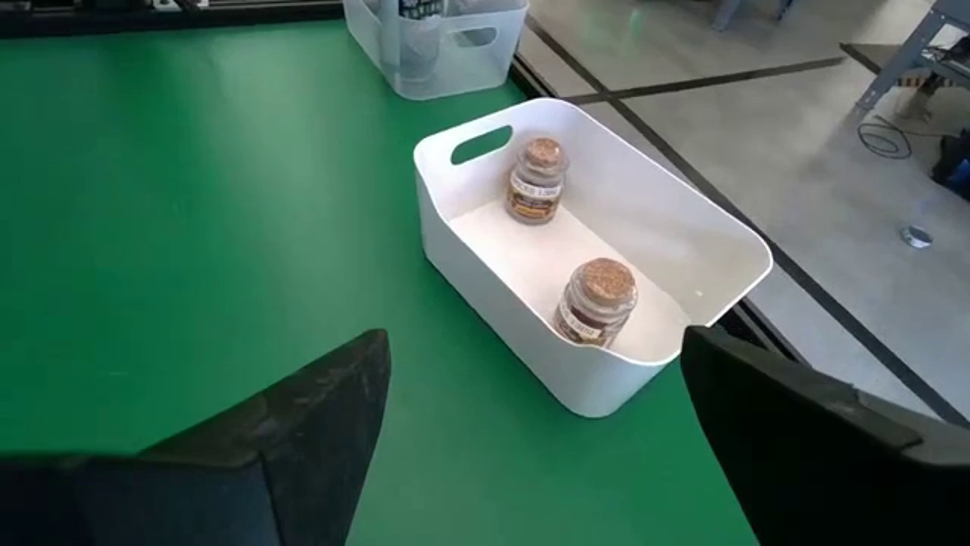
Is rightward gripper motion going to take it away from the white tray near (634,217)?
no
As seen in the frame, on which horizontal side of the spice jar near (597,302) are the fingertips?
left
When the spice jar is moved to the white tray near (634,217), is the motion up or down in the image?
up
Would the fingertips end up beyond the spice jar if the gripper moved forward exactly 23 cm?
yes
